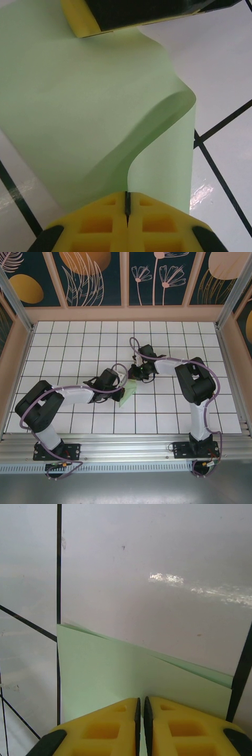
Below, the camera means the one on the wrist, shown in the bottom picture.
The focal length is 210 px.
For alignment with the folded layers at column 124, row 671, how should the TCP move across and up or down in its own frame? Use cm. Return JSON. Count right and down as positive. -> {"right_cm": -0.9, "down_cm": -1.2}
